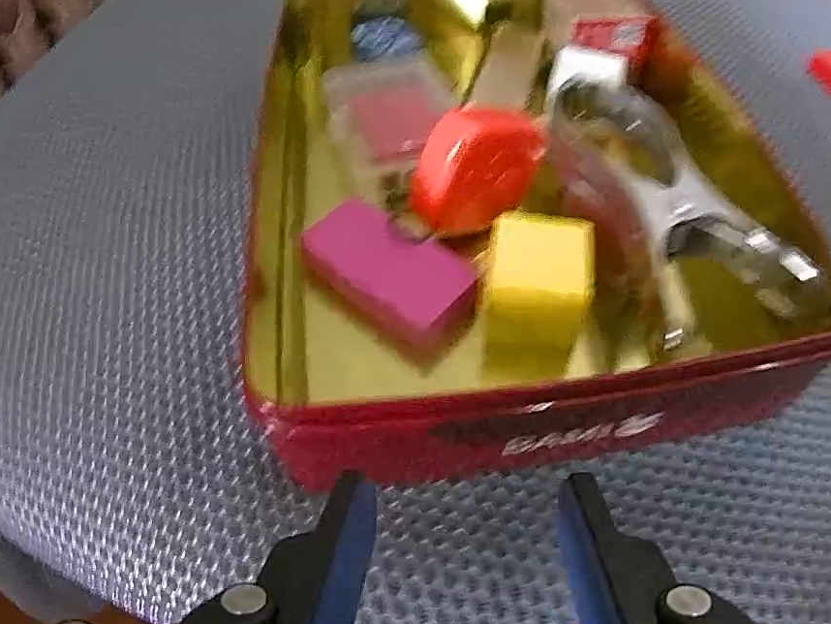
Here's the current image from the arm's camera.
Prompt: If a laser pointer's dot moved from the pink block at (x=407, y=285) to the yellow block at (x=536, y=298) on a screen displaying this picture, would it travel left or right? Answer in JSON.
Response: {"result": "right"}

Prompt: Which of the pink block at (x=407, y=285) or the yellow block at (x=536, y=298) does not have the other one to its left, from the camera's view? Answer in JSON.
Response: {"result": "the pink block"}

